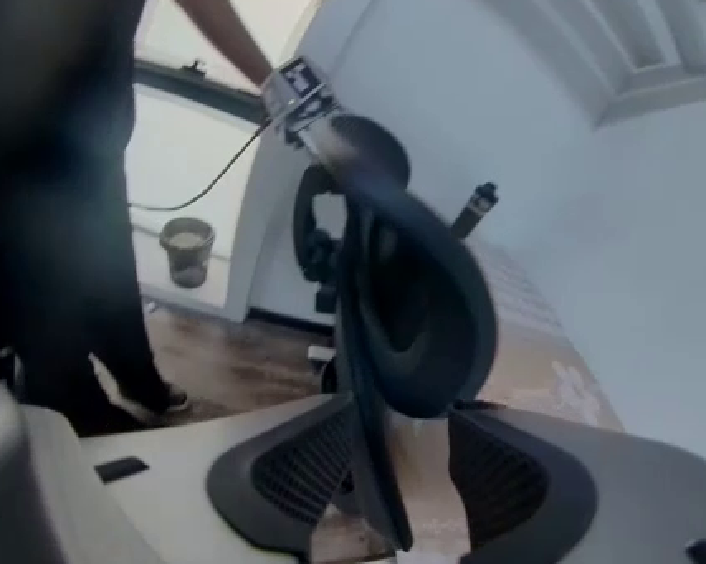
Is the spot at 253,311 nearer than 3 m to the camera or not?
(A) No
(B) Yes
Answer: (B) Yes
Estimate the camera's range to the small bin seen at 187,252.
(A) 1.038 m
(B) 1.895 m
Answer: (A) 1.038 m
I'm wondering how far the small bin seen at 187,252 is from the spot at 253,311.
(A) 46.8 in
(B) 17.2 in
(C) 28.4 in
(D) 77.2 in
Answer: (B) 17.2 in
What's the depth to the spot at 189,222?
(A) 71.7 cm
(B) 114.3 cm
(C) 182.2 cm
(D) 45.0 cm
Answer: (B) 114.3 cm
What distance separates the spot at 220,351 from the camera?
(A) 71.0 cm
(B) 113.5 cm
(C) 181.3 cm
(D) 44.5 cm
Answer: (B) 113.5 cm
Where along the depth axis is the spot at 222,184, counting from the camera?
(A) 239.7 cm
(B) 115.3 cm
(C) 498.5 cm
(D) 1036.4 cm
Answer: (B) 115.3 cm
